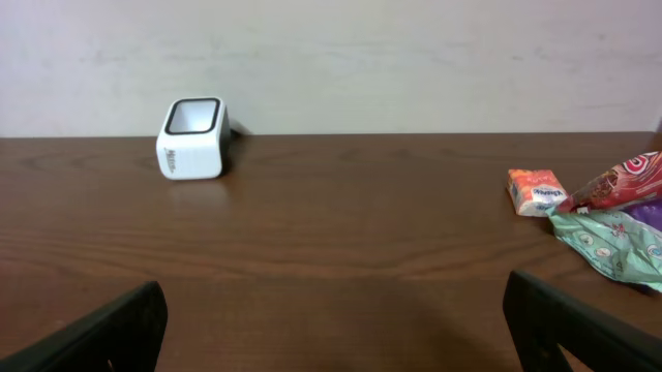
Q1. Along the gripper's axis, how far is the brown-and-red chocolate bar at column 628, row 184 ahead of the jaws? Measure in millimetres. Leave out the unit.
A1. 217

Q2. Is the brown-and-red chocolate bar at column 628, row 184 leftward or rightward of the gripper?
A2. right

Q3. How far would my fingertips travel in a straight line to get to the pale green packet at column 617, row 242? Measure in millimetres. Leave out the unit.
A3. 347

